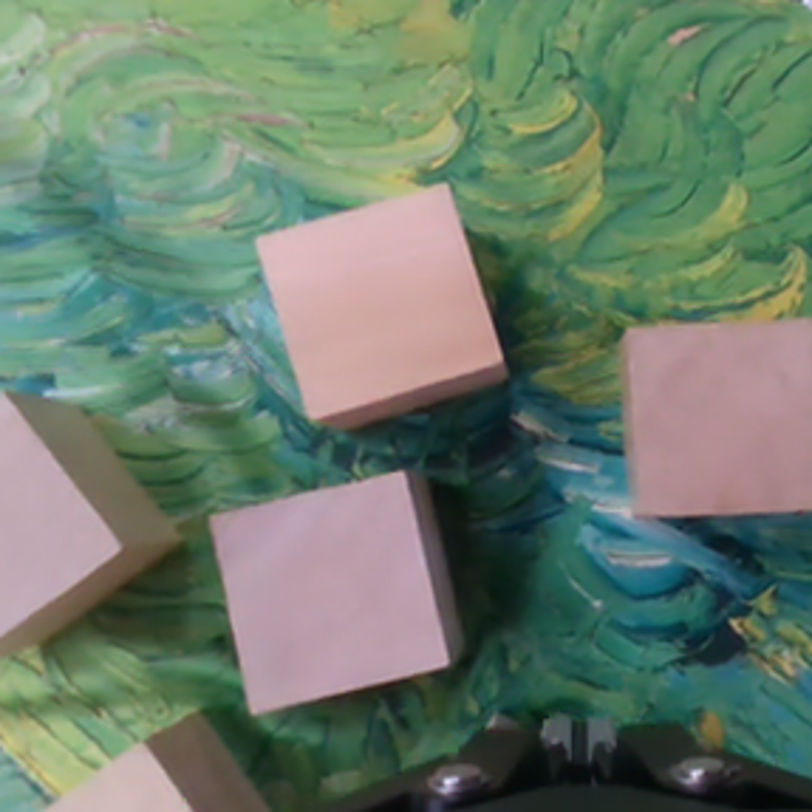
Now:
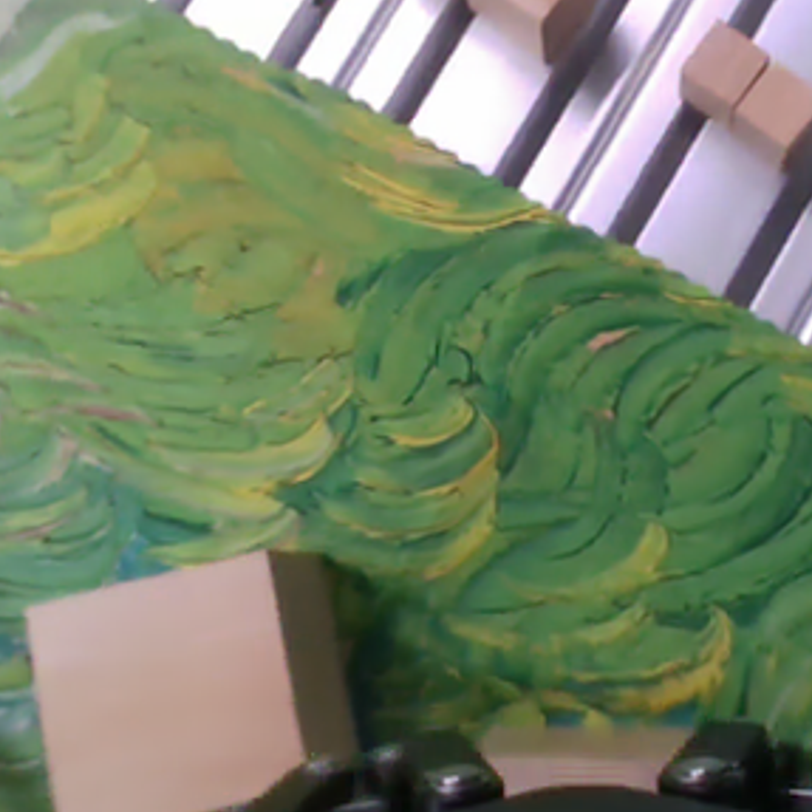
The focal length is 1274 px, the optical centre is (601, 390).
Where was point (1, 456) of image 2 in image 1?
[176, 160]
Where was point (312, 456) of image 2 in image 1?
[443, 147]
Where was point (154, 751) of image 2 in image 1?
[374, 344]
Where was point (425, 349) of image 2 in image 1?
[531, 51]
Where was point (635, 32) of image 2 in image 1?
out of view
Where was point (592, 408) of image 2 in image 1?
[676, 93]
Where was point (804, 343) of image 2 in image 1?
out of view
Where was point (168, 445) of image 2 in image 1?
[320, 142]
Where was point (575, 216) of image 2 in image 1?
out of view
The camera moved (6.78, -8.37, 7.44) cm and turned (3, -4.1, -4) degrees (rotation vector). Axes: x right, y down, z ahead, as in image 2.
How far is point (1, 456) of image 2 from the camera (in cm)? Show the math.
Same point in image 1: (176, 160)
Lens distortion: small
With the camera's turn undone = (176, 160) rotated by (-3, 4.1, 4) degrees = (292, 207)
Shift in x = 292 - 1 = 291 px
Pixels from centre = 292 - 601 = -309 px
Depth = (focal length * move right - pixels from centre * move ahead) / shift = (1274 * 6.78 - (-309) * 7.44) / 291 = (8637.72 - (-2298.96)) / 291 = 10936.68 / 291 = 37.6 cm
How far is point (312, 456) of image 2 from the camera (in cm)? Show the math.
Same point in image 1: (443, 147)
Lens distortion: small
With the camera's turn undone = (443, 147) rotated by (-3, 4.1, 4) degrees = (551, 210)
Shift in y = 210 - 456 = -246 px
Pixels from centre = 210 - 390 = -180 px
Depth = (focal length * move down - pixels from centre * move ahead) / shift = (1274 * (-8.37) - (-180) * 7.44) / (-246) = (-10663.38 - (-1339.2)) / (-246) = -9324.18 / (-246) = 37.9 cm
